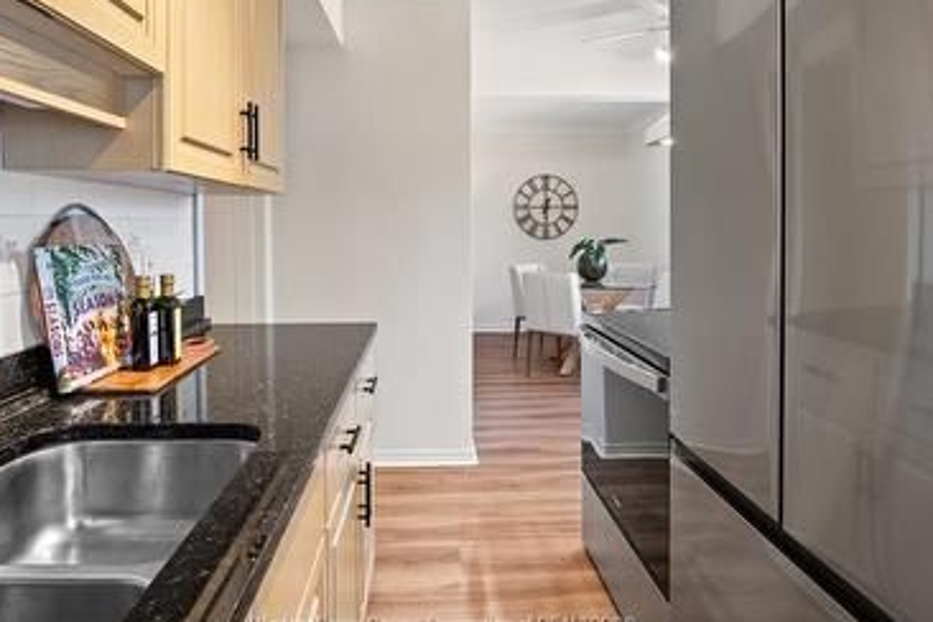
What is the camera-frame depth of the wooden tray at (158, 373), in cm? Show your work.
Edges: (80, 392), (215, 340)
Actual size across the line of sight ≈ 32.5 cm
Size in the image = √((215 - 80)² + (392 - 340)²) = 145 px
Focal length ≈ 700 px
Depth = focal length × actual size / size in the image = 700 × 32.5 / 145 = 156.9 cm
